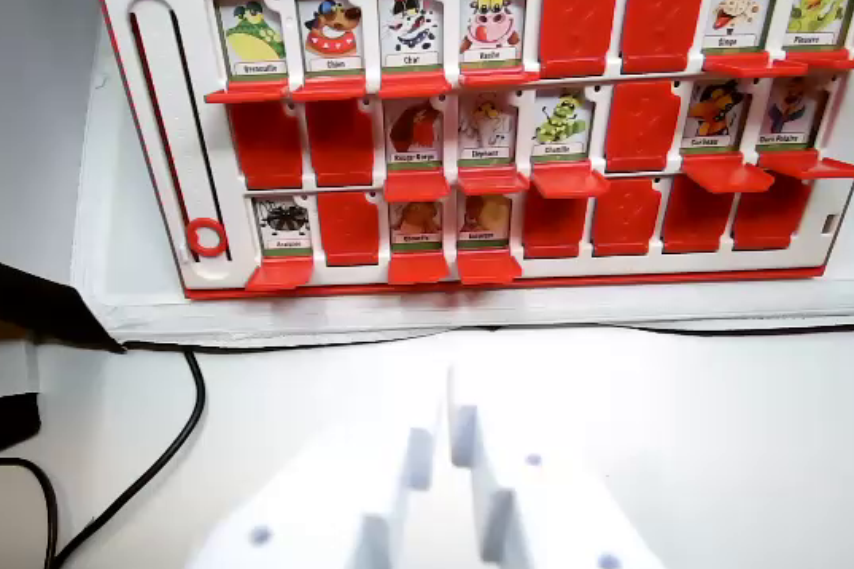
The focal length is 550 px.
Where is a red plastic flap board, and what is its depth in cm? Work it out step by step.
Position in the image: (662, 3)
Edge pixels: (625, 15), (696, 24)
Apparent size = √((696 - 625)² + (24 - 15)²) = 72 px
Actual size ≈ 2.8 cm
Distance from the camera = focal length · actual size / apparent size = 550 · 2.8 / 72 = 21.4 cm
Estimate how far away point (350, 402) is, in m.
0.28
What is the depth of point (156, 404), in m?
0.29
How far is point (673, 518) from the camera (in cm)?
26.1
